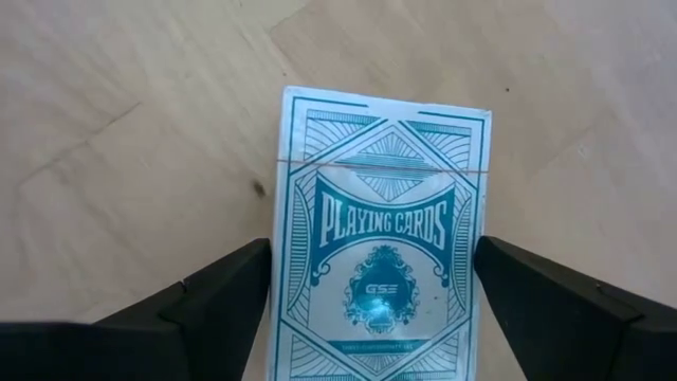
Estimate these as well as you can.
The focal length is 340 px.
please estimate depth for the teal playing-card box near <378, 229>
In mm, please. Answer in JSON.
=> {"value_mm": 101}
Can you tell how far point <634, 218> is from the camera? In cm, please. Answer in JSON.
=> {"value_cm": 15.7}
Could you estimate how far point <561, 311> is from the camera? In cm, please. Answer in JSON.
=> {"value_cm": 7.0}
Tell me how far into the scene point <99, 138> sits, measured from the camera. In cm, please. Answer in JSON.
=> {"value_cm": 11.9}
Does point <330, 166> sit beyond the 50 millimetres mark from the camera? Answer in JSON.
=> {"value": true}
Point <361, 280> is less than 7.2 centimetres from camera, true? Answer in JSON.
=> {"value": false}
